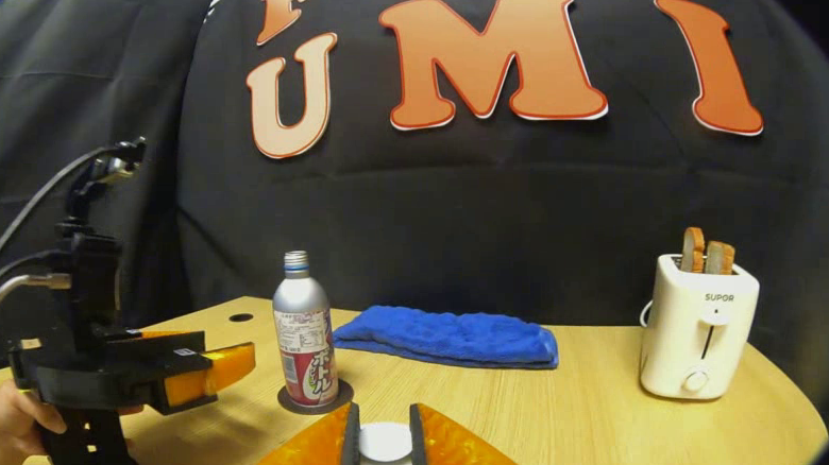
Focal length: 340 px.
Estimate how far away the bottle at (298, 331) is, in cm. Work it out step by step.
Physical span ≈ 5.9 cm
Edge pixels: (277, 334), (331, 328)
Span in the image = √((331 - 277)² + (334 - 328)²) = 54 px
Distance = focal length × physical span / span in the image = 340 × 5.9 / 54 = 37.1 cm
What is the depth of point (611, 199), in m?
0.442
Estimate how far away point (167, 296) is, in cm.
100.6
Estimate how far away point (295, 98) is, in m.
0.737
